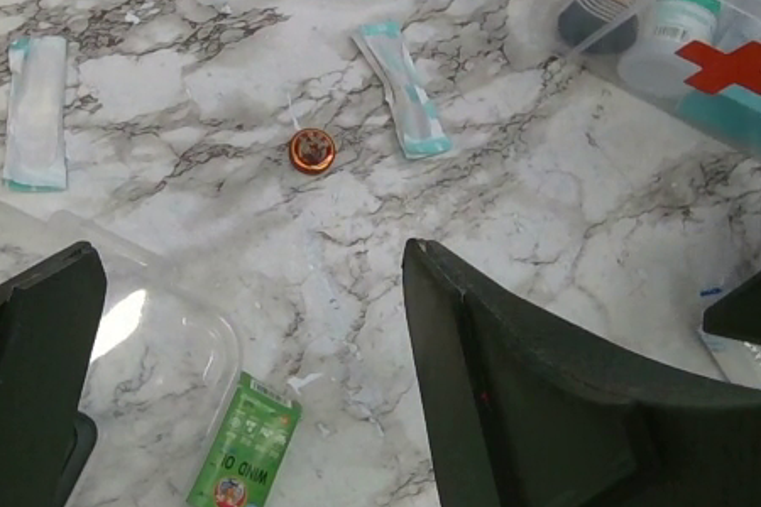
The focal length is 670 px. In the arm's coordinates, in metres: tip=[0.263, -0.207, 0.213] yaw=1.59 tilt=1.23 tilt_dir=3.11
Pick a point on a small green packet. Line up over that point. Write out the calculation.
Small green packet: at (244, 455)
Spot straight below the gripper: (213, 343)
Error right in the image: about 0.015 m
Error up in the image: about -0.051 m
Image right, in the arm's axes = (cos(yaw), sin(yaw)) = (cos(1.59), sin(1.59)) = (-0.019, 1.000)
Image up, in the arm's axes = (-sin(yaw), cos(yaw)) = (-1.000, -0.019)
Move = error right * image right + error up * image up = 0.015 * (-0.019, 1.000) + (-0.051) * (-1.000, -0.019) = (0.051, 0.016) m
New position = tip + move = (0.263, -0.207) + (0.051, 0.016) = (0.314, -0.191) m
Length of the move = sqrt(0.051^2 + 0.016^2) = 0.053 m
Lined up before the move (within 0.02 m)? 0.053 >= 0.02, so no
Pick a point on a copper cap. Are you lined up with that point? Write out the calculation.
Copper cap: at (312, 149)
Spot straight below the gripper: (213, 343)
Error right in the image: about 0.051 m
Error up in the image: about 0.104 m
Image right, in the arm's axes = (cos(yaw), sin(yaw)) = (cos(1.59), sin(1.59)) = (-0.019, 1.000)
Image up, in the arm's axes = (-sin(yaw), cos(yaw)) = (-1.000, -0.019)
Move = error right * image right + error up * image up = 0.051 * (-0.019, 1.000) + 0.104 * (-1.000, -0.019) = (-0.105, 0.049) m
New position = tip + move = (0.263, -0.207) + (-0.105, 0.049) = (0.158, -0.158) m
Length of the move = sqrt((-0.105)^2 + 0.049^2) = 0.116 m
Lined up (within 0.02 m)? 0.116 >= 0.02, so no
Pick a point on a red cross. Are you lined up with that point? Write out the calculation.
Red cross: at (734, 68)
Spot straight below the gripper: (213, 343)
Error right in the image: about 0.289 m
Error up in the image: about 0.149 m
Image right, in the arm's axes = (cos(yaw), sin(yaw)) = (cos(1.59), sin(1.59)) = (-0.019, 1.000)
Image up, in the arm's axes = (-sin(yaw), cos(yaw)) = (-1.000, -0.019)
Move = error right * image right + error up * image up = 0.289 * (-0.019, 1.000) + 0.149 * (-1.000, -0.019) = (-0.154, 0.286) m
New position = tip + move = (0.263, -0.207) + (-0.154, 0.286) = (0.109, 0.079) m
Length of the move = sqrt((-0.154)^2 + 0.286^2) = 0.325 m
Lined up (within 0.02 m)? 0.325 >= 0.02, so no
